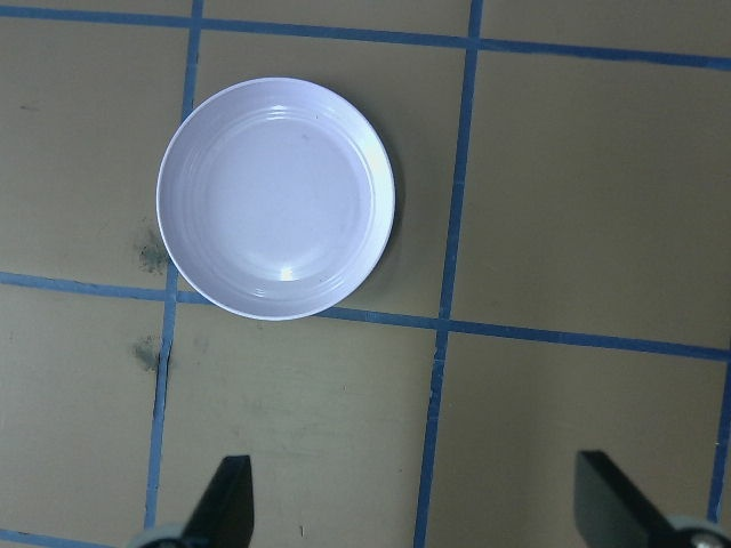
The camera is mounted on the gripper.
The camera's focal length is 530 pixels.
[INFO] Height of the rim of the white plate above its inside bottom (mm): 22 millimetres
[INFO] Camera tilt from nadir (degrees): 5°
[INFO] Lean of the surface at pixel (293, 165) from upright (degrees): 88°
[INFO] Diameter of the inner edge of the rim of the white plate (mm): 188 millimetres
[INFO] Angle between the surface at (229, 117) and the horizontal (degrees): 35°
